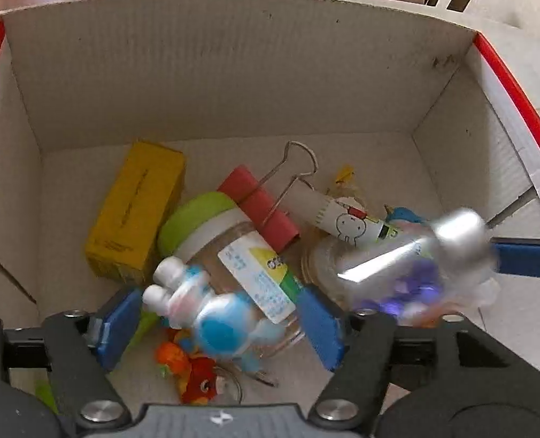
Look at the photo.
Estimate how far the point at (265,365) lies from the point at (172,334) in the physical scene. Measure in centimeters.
roughly 5.1 centimeters
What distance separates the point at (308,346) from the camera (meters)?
roughly 0.207 meters
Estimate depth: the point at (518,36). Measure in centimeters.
roughly 49.9 centimeters
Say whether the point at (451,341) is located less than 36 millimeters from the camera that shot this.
no
